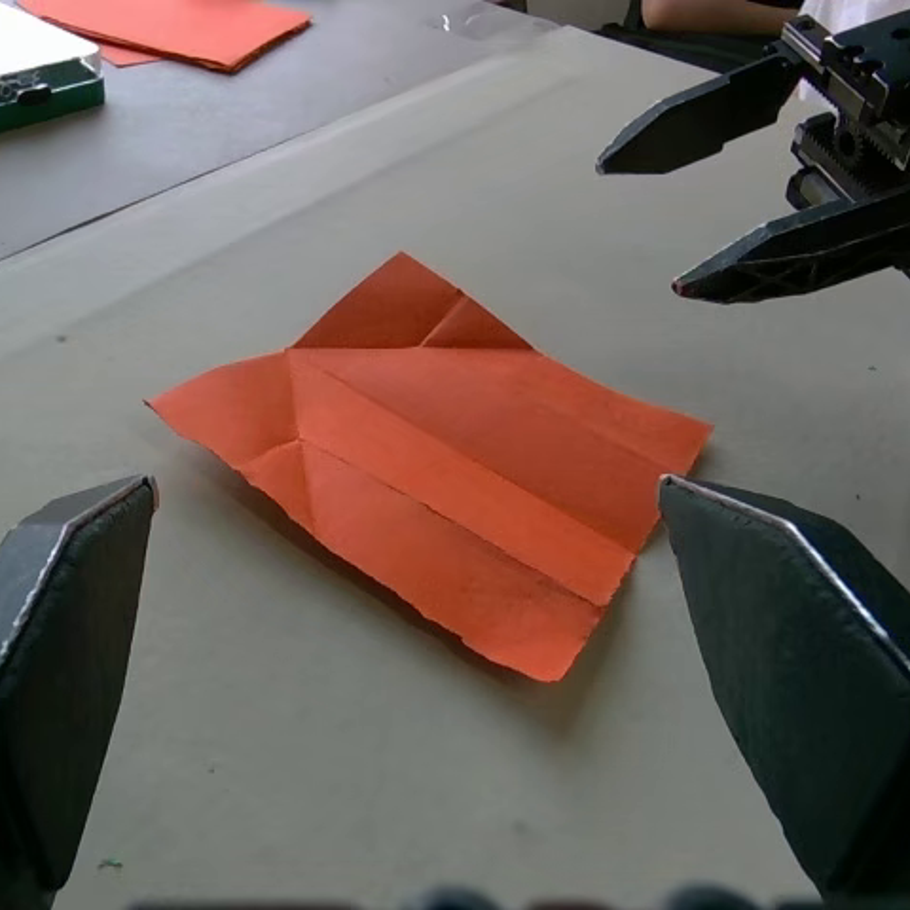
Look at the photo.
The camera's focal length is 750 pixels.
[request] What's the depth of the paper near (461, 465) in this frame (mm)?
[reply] 246 mm
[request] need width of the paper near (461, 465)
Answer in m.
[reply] 0.138 m
